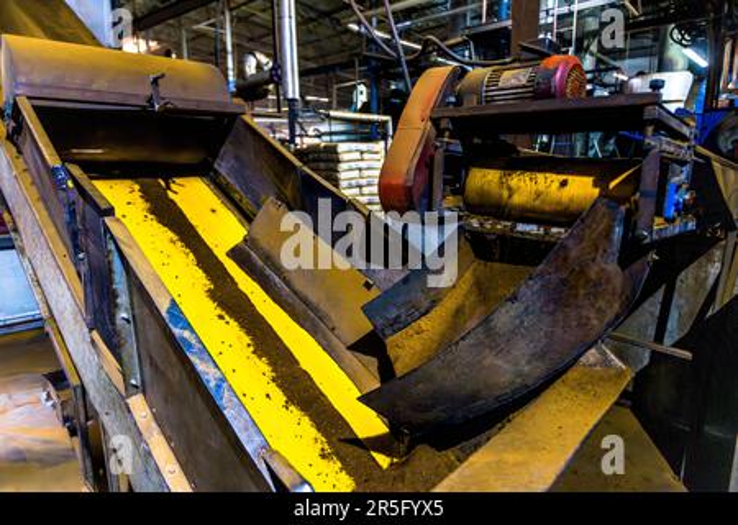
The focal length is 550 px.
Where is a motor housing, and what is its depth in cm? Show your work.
Location: (525, 82)
Edge pixels: (458, 92), (586, 76)
Apparent size = sqrt((586 - 458)**2 + (92 - 76)**2) = 129 px
True size ~ 40.2 cm
Distance from the camera = focal length * true size / apparent size = 550 * 40.2 / 129 = 171.4 cm
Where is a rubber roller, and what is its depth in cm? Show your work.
Location: (538, 194)
Edge pixels: (464, 194), (635, 191)
Apparent size = sqrt((635 - 464)**2 + (194 - 191)**2) = 171 px
True size ~ 51.9 cm
Distance from the camera = focal length * true size / apparent size = 550 * 51.9 / 171 = 166.9 cm
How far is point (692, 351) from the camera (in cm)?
198.7
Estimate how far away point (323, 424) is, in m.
1.732
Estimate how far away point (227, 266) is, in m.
2.240
